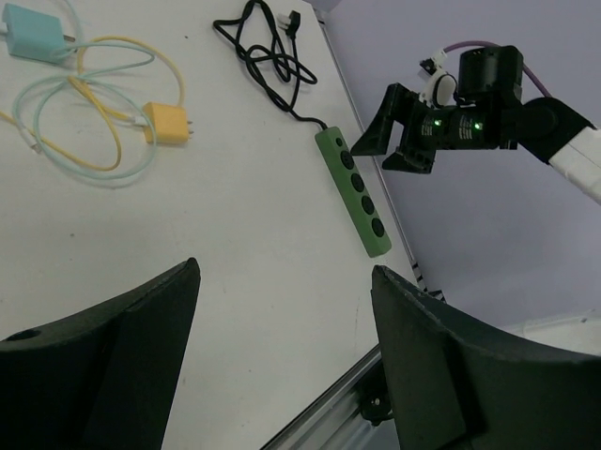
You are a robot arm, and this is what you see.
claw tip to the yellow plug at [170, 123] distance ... 34.0 centimetres.
